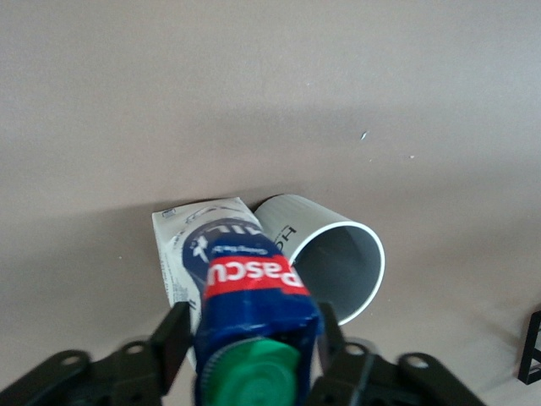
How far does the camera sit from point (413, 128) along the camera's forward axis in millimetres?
334

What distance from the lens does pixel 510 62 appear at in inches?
14.09

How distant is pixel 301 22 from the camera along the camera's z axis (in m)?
0.266

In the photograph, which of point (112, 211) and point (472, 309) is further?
point (472, 309)

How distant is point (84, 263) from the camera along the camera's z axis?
25.6cm

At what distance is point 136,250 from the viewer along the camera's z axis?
26.8 centimetres

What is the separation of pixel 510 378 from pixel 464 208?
1.188 feet

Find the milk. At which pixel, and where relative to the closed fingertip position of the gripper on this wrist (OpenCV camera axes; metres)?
(242,292), offset (-0.002, -0.028, -0.033)

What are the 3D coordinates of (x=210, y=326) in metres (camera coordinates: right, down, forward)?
(-0.023, 0.044, 0.121)

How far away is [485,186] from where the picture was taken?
396 millimetres

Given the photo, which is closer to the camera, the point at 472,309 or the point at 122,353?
the point at 122,353

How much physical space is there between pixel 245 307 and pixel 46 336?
0.751 feet

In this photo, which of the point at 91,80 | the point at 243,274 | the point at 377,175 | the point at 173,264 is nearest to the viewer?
the point at 243,274

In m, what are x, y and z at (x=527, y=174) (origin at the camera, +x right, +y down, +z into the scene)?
(0.326, -0.041, 0.417)

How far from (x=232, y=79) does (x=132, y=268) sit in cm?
17.5

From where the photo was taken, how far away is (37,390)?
0.091 meters

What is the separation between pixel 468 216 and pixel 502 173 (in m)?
0.068

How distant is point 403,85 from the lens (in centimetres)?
31.7
